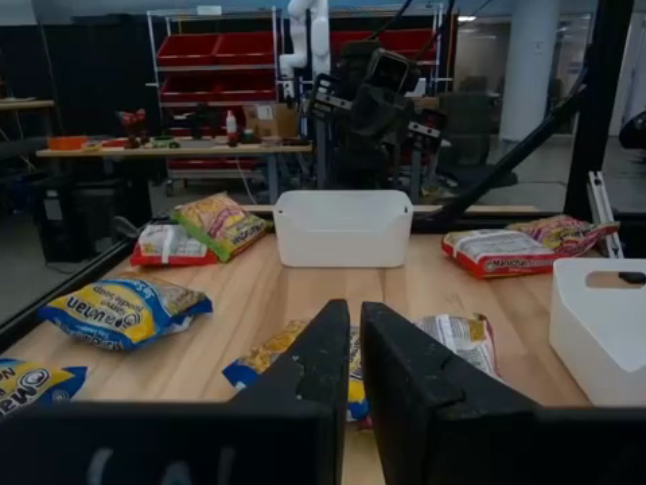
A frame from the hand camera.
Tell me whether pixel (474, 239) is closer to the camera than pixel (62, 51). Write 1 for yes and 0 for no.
1
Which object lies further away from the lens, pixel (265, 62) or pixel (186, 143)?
Pixel (265, 62).
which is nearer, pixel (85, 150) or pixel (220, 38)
Pixel (85, 150).
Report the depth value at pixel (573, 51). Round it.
4.5m.
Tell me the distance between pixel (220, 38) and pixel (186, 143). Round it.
2.1m.
